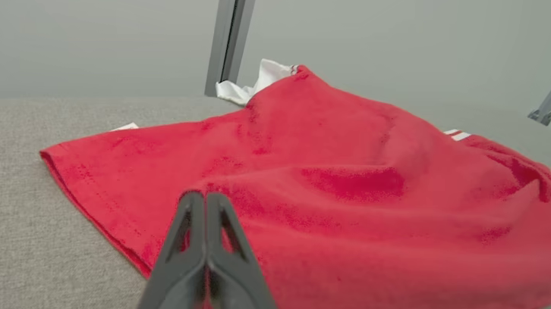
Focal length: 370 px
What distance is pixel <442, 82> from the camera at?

approx. 97.3 centimetres

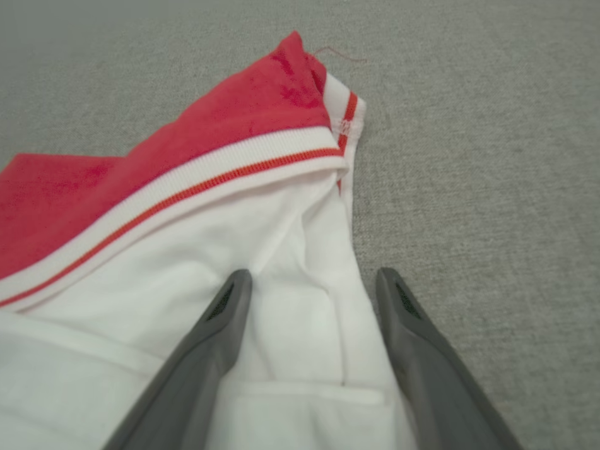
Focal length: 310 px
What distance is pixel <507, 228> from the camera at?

approx. 9.7 centimetres

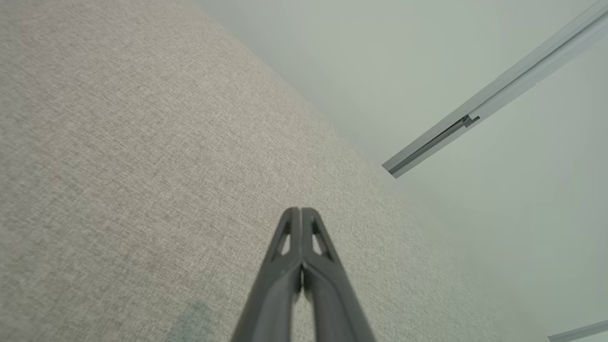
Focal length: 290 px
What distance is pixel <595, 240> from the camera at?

approx. 78.7 centimetres

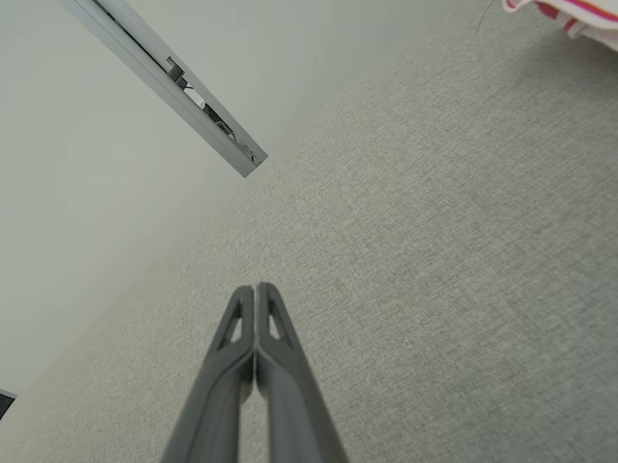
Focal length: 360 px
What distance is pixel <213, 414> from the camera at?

approx. 6.0 centimetres

